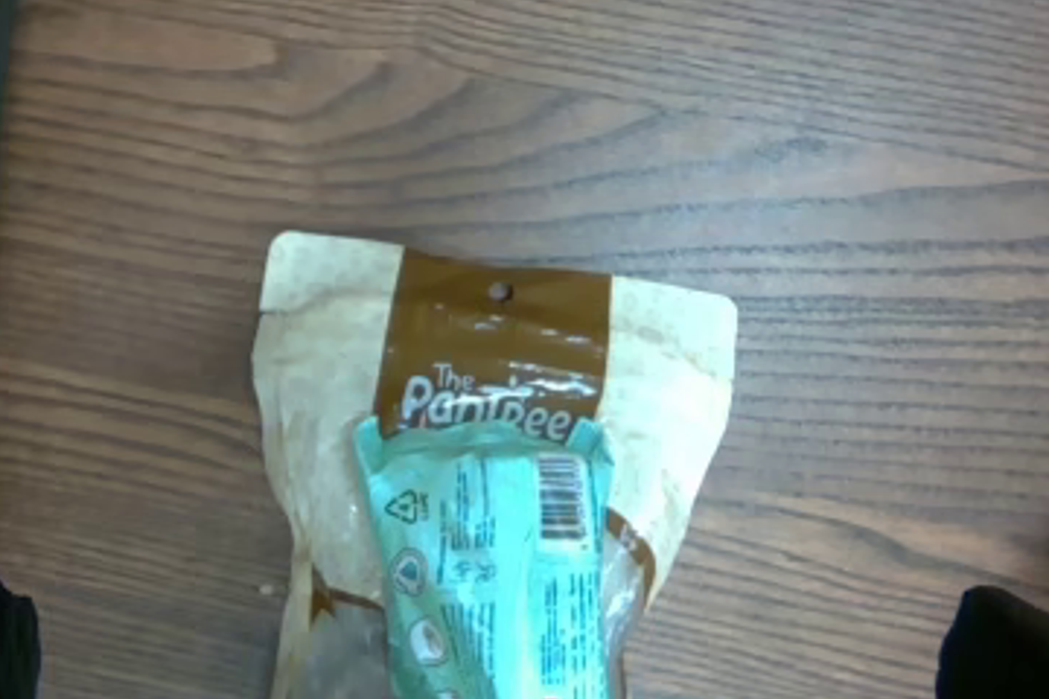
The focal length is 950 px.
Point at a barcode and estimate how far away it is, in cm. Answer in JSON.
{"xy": [563, 467], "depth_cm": 27.5}
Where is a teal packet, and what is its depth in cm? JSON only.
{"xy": [485, 493], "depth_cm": 26.7}
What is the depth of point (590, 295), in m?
0.306
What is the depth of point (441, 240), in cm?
31.7
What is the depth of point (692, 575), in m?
0.314
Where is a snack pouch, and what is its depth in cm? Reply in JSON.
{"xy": [453, 371], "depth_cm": 28.9}
